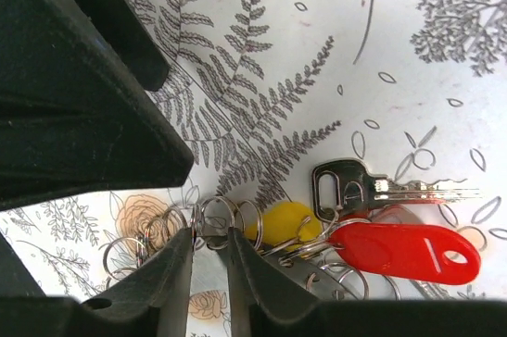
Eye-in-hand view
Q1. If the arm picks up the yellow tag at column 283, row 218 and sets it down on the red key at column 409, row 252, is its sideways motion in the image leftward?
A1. no

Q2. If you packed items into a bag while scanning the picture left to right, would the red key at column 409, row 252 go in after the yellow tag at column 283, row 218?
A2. yes

